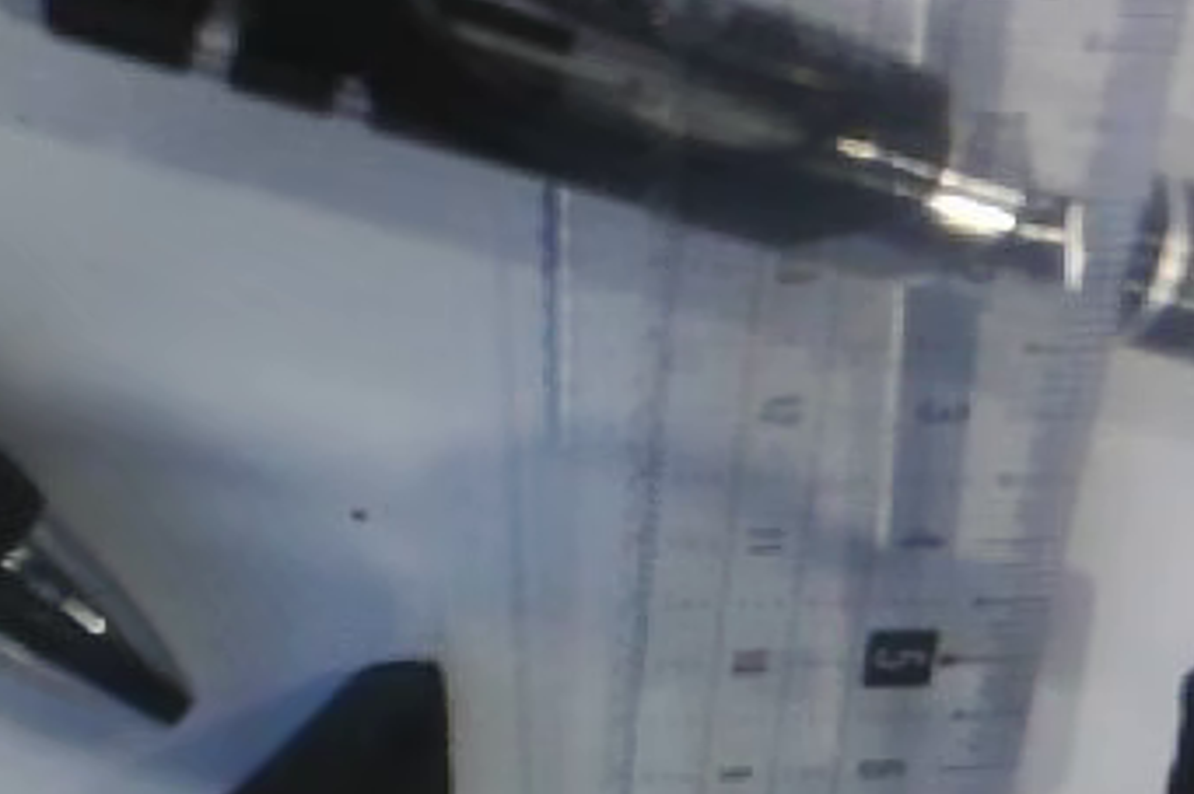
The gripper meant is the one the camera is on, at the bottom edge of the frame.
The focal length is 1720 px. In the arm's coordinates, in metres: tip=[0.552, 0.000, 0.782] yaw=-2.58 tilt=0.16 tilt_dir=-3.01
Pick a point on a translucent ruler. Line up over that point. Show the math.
Translucent ruler: at (814, 599)
Where the gripper would land: (802, 736)
Offset right in the image ≈ 0.000 m
Offset up in the image ≈ 0.012 m
Image right, in the arm's axes = (cos(yaw), sin(yaw)) = (cos(-2.58), sin(-2.58)) = (-0.846, -0.533)
Image up, in the arm's axes = (-sin(yaw), cos(yaw)) = (0.533, -0.846)
Move = offset right · image right + offset up · image up = 0.000 · (-0.846, -0.533) + 0.012 · (0.533, -0.846) = (0.006, -0.010) m
Target = tip + move = (0.552, 0.000) + (0.006, -0.010) = (0.558, -0.010) m
Distance to move = √(0.006² + (-0.010)²) = 0.012 m
Already lined up (within 0.02 m)? 0.012 < 0.02, so yes
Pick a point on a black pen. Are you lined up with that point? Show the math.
Black pen: at (709, 78)
Where the gripper would land: (802, 736)
Offset right in the image ≈ -0.007 m
Offset up in the image ≈ 0.051 m
Image right, in the arm's axes = (cos(yaw), sin(yaw)) = (cos(-2.58), sin(-2.58)) = (-0.846, -0.533)
Image up, in the arm's axes = (-sin(yaw), cos(yaw)) = (0.533, -0.846)
Move = offset right · image right + offset up · image up = -0.007 · (-0.846, -0.533) + 0.051 · (0.533, -0.846) = (0.033, -0.039) m
Target = tip + move = (0.552, 0.000) + (0.033, -0.039) = (0.585, -0.039) m
Distance to move = √(0.033² + (-0.039)²) = 0.051 m
Lined up (within 0.02 m)? 0.051 ≥ 0.02, so no
